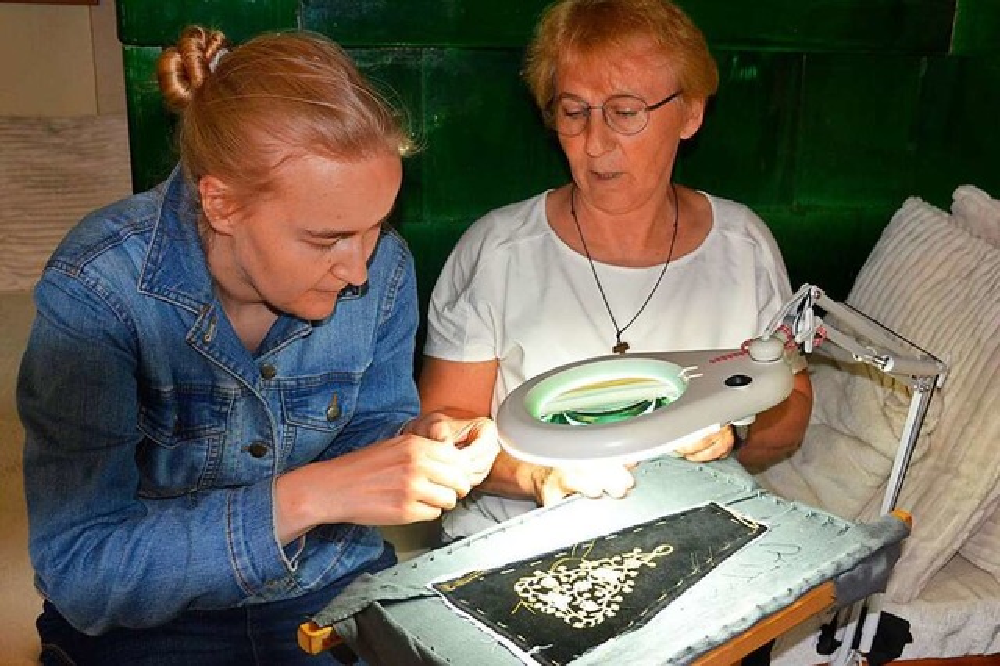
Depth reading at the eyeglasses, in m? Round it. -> 2.1
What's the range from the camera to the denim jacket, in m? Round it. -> 1.9
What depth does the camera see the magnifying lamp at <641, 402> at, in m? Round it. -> 1.7
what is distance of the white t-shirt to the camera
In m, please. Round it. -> 2.2
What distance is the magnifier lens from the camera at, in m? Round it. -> 1.7
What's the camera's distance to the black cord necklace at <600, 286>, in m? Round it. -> 2.2
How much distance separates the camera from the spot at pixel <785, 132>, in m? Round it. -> 2.6
